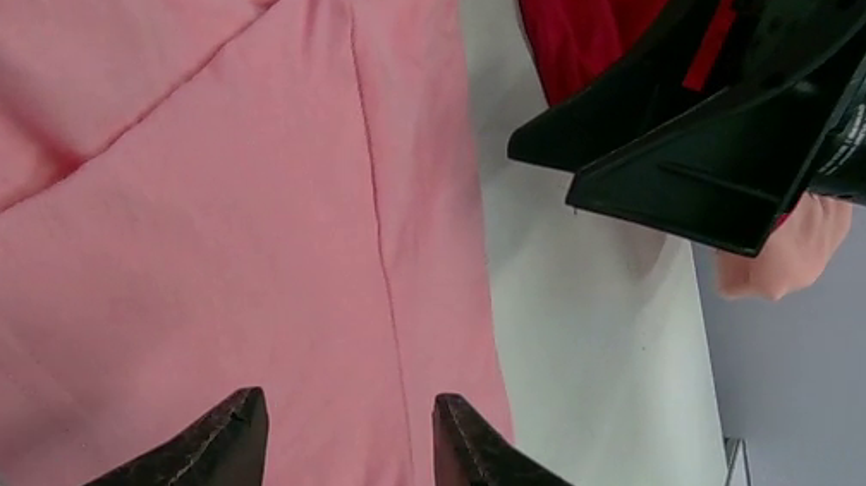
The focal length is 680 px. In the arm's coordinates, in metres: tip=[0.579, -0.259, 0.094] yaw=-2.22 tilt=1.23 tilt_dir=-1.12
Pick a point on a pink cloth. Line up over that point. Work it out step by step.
Pink cloth: at (200, 126)
Going straight down, the gripper lands at: (172, 406)
Offset right in the picture ≈ 0.003 m
Offset up in the picture ≈ 0.082 m
Picture right, in the arm's axes = (cos(yaw), sin(yaw)) = (cos(-2.22), sin(-2.22)) = (-0.605, -0.797)
Picture up, in the arm's axes = (-sin(yaw), cos(yaw)) = (0.797, -0.605)
Move = offset right × picture right + offset up × picture up = 0.003 × (-0.605, -0.797) + 0.082 × (0.797, -0.605) = (0.064, -0.052) m
Goal = tip + move = (0.579, -0.259) + (0.064, -0.052) = (0.643, -0.311) m
Distance to move = √(0.064² + (-0.052)²) = 0.082 m
Lined up before the move (within 0.02 m)? 0.082 ≥ 0.02, so no
